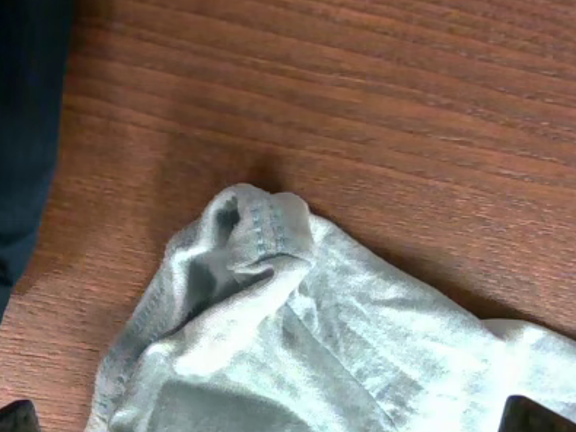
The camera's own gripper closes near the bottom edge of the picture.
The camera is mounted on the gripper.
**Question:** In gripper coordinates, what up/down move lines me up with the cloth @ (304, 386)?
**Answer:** down 3.8 cm

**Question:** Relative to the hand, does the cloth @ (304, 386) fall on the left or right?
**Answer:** right

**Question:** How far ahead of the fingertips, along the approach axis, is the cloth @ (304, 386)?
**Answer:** 5.4 cm

